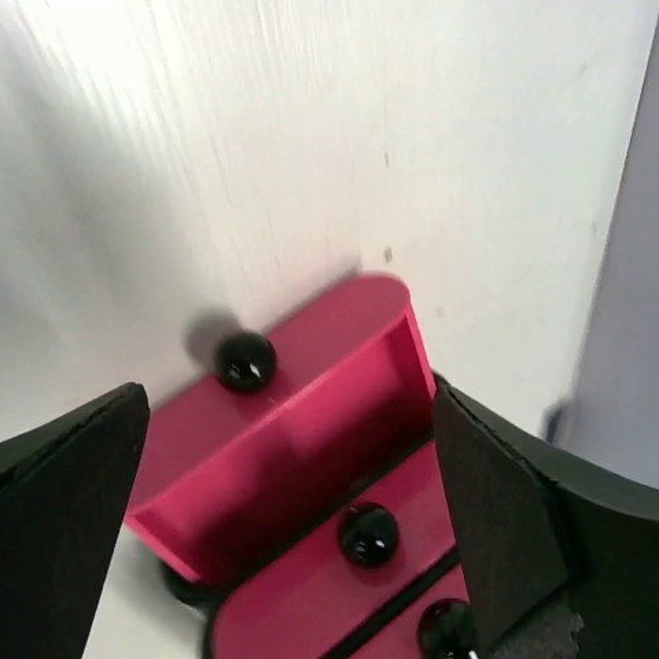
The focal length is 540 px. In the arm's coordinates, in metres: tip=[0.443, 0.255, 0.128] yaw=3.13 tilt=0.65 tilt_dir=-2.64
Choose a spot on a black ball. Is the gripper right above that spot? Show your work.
Black ball: at (446, 637)
Spot straight below the gripper: (153, 256)
Gap right in the picture ≈ 0.050 m
Gap up in the picture ≈ -0.124 m
Picture right, in the arm's axes = (cos(yaw), sin(yaw)) = (cos(3.13), sin(3.13)) = (-1.000, 0.012)
Picture up, in the arm's axes = (-sin(yaw), cos(yaw)) = (-0.012, -1.000)
Move = gap right * picture right + gap up * picture up = 0.050 * (-1.000, 0.012) + (-0.124) * (-0.012, -1.000) = (-0.049, 0.125) m
Goal = tip + move = (0.443, 0.255) + (-0.049, 0.125) = (0.394, 0.380) m
Distance to move = sqrt((-0.049)^2 + 0.125^2) = 0.134 m
Lined up (within 0.02 m)? 0.134 >= 0.02, so no
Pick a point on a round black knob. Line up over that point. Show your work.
Round black knob: at (246, 360)
Spot straight below the gripper: (153, 256)
Gap right in the picture ≈ 0.024 m
Gap up in the picture ≈ -0.043 m
Picture right, in the arm's axes = (cos(yaw), sin(yaw)) = (cos(3.13), sin(3.13)) = (-1.000, 0.012)
Picture up, in the arm's axes = (-sin(yaw), cos(yaw)) = (-0.012, -1.000)
Move = gap right * picture right + gap up * picture up = 0.024 * (-1.000, 0.012) + (-0.043) * (-0.012, -1.000) = (-0.023, 0.043) m
Goal = tip + move = (0.443, 0.255) + (-0.023, 0.043) = (0.420, 0.298) m
Distance to move = sqrt((-0.023)^2 + 0.043^2) = 0.049 m
Lined up already (within 0.02 m)? 0.049 >= 0.02, so no
